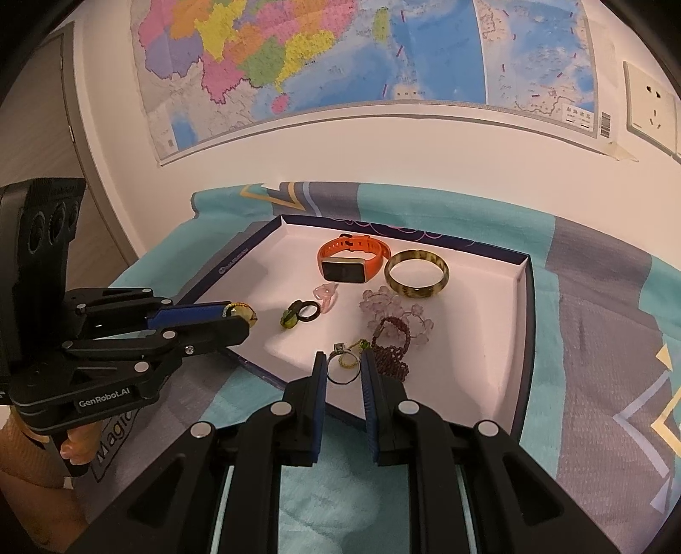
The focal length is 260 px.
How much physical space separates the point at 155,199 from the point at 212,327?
880 mm

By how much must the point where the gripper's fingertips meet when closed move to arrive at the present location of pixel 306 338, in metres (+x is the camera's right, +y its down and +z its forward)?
(-0.030, -0.001, 0.083)

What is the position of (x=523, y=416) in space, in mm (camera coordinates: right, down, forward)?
(99, 67, 106)

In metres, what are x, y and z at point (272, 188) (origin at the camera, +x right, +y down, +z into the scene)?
(-0.117, -0.176, 0.400)

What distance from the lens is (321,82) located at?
0.840 feet

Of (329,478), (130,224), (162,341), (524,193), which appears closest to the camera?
(162,341)

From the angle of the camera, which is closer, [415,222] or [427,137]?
[427,137]

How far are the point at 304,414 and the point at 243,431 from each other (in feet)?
0.07

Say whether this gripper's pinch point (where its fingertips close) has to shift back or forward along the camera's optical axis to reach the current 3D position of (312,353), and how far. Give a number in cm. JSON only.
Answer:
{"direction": "forward", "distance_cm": 7.2}

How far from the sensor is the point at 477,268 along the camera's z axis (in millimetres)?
232

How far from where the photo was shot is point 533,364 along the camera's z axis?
0.13 m

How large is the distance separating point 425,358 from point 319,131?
31.6 centimetres

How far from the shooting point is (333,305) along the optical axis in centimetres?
23.5

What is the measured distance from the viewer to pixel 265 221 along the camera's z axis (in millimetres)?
392

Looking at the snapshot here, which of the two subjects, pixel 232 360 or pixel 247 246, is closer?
pixel 232 360

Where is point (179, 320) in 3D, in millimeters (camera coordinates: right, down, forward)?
(-102, 16, 140)

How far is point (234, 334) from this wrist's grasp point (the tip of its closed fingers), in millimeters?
67

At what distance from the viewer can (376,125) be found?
0.889ft

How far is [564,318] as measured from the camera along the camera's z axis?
172 millimetres

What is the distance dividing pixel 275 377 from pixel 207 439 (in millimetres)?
97

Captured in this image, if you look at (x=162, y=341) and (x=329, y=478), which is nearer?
(x=162, y=341)

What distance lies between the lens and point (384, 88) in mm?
231

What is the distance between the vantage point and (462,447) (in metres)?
0.06

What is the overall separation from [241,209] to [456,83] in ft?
1.37

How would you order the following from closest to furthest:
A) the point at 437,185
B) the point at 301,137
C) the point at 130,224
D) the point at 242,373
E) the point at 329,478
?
the point at 329,478
the point at 242,373
the point at 437,185
the point at 301,137
the point at 130,224

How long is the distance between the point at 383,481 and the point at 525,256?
8.61 inches

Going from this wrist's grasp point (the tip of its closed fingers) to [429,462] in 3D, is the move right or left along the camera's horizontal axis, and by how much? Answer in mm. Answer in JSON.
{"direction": "right", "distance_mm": 21}
